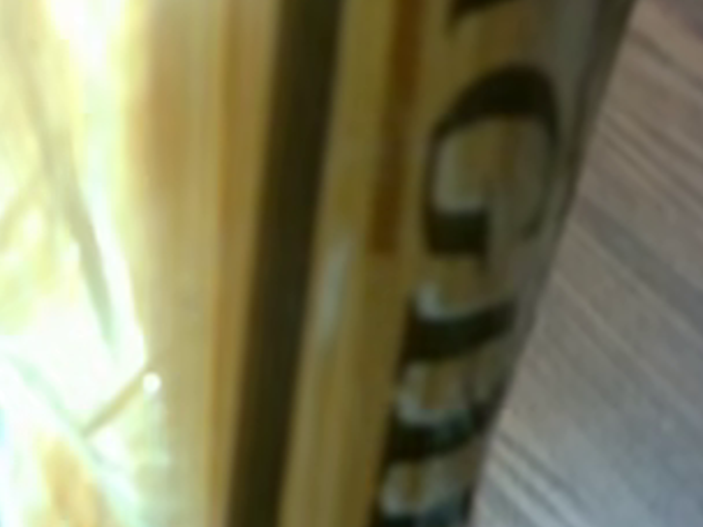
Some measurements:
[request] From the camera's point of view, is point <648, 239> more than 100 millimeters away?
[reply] yes
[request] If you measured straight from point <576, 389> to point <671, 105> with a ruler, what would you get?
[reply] Best guess: 114 millimeters.
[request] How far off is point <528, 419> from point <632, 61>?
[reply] Just about 150 millimeters.
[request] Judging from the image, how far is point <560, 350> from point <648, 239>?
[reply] About 56 millimeters apart.
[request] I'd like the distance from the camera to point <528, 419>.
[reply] Somewhere near 334 millimeters.
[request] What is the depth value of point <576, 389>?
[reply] Around 320 millimeters.
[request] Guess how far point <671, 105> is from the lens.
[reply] Approximately 301 millimeters.
